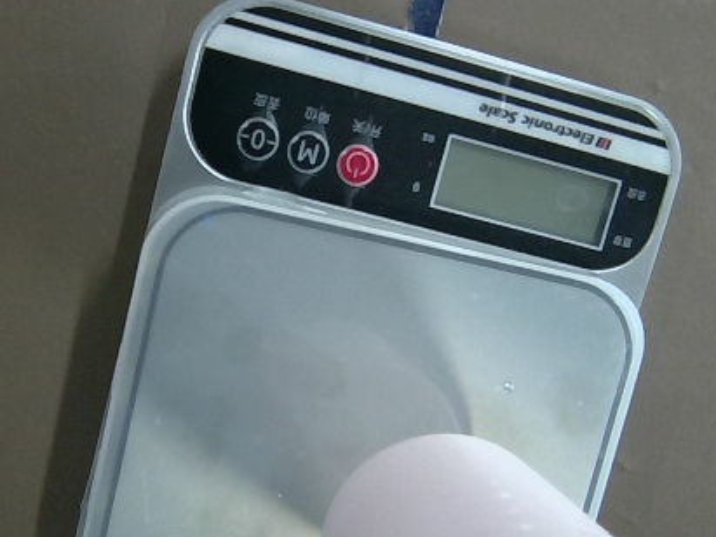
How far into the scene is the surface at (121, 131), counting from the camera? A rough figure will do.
The depth is 235 millimeters.
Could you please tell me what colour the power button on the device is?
The power button is red.
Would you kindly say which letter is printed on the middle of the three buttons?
The letter M.
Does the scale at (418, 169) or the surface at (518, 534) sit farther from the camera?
the scale at (418, 169)
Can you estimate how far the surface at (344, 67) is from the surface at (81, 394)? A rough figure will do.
About 126 millimeters, straight-line.
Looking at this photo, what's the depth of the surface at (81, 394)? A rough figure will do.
Depth: 243 millimeters.
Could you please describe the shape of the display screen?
Rectangular.
